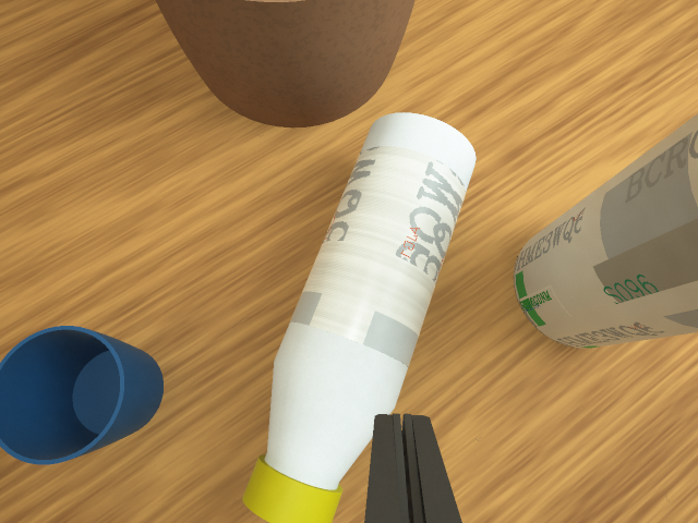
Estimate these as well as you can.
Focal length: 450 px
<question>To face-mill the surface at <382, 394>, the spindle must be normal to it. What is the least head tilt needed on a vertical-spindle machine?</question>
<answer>44 deg</answer>
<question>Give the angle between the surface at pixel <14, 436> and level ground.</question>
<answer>88 deg</answer>
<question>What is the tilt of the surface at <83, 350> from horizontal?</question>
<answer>85 deg</answer>
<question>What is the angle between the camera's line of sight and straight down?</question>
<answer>16 deg</answer>
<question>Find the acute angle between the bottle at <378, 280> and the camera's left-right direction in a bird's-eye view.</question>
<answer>69 deg</answer>
